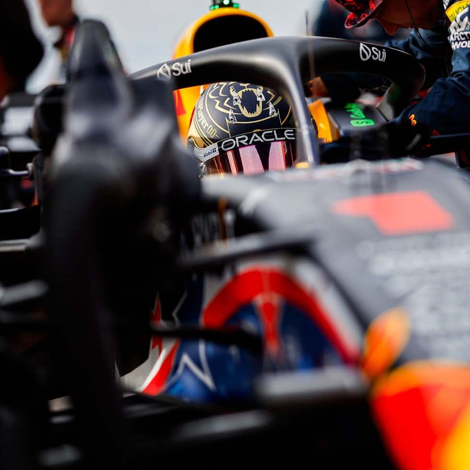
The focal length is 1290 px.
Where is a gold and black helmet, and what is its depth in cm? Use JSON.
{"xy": [242, 130], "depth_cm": 304.4}
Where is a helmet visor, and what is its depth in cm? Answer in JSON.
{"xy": [250, 157], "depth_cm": 297.3}
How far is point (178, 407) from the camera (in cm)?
223.6
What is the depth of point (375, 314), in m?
1.876
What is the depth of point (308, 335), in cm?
197.4
